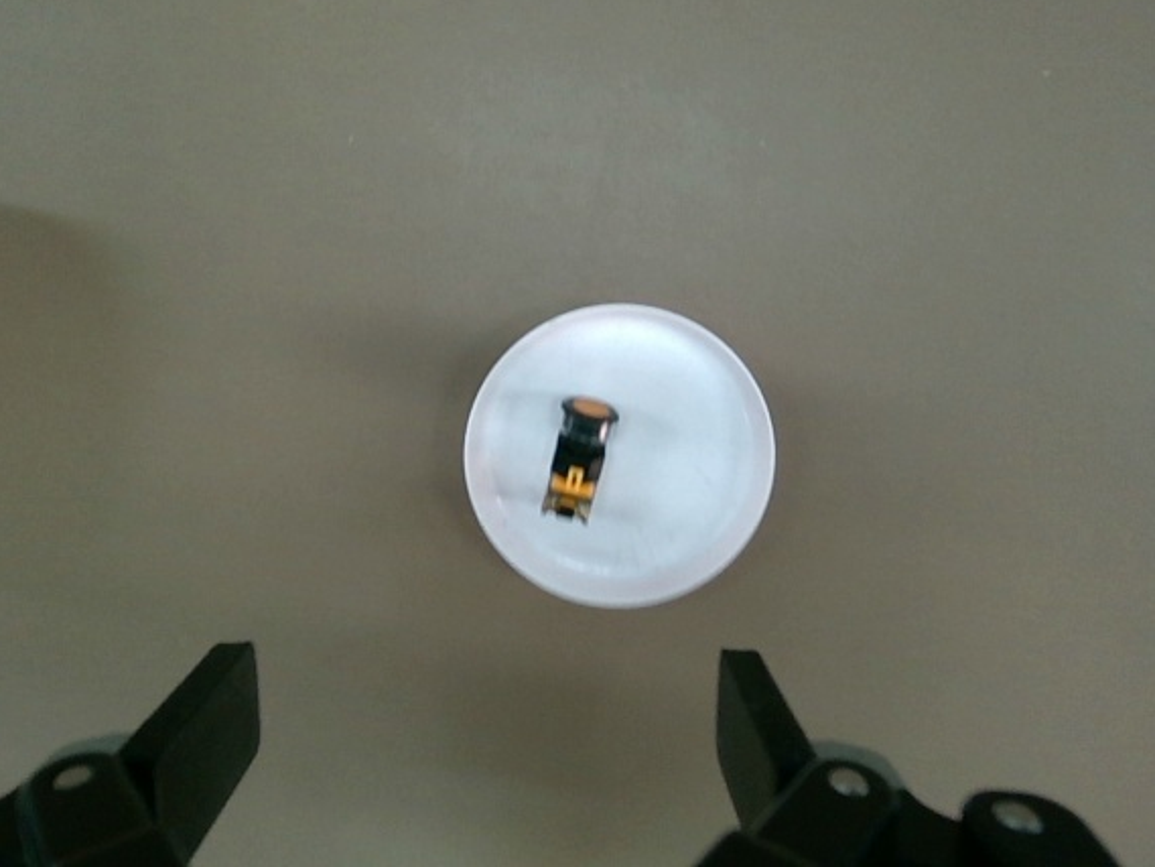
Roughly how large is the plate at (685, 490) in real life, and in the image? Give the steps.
Physical size: about 18.5 cm
Edge pixels: (465, 455), (774, 455)
Apparent size = 774 - 465 = 309 px
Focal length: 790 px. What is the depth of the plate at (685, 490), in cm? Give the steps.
Depth = focal length * physical size / apparent size = 790 * 18.5 / 309 = 47.3 cm
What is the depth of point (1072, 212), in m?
0.45
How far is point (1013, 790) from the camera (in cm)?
50.9
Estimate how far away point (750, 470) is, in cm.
47.3
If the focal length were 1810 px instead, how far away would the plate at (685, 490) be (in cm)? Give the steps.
Depth = focal length * physical size / apparent size = 1810 * 18.5 / 309 = 108.4 cm
